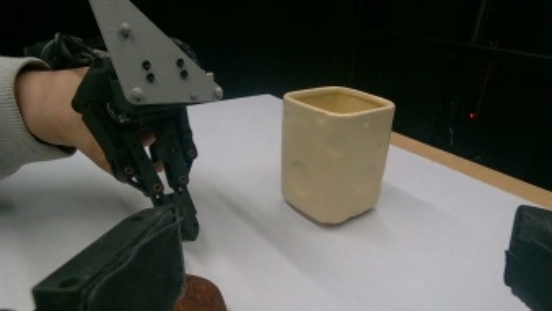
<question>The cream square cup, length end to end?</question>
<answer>13.7 cm.</answer>
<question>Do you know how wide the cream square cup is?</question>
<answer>9.5 cm.</answer>
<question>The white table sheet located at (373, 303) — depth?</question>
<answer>25.6 cm.</answer>
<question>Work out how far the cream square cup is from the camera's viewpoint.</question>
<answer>27.7 cm.</answer>
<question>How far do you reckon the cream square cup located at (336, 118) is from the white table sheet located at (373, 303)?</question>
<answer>14.3 cm.</answer>
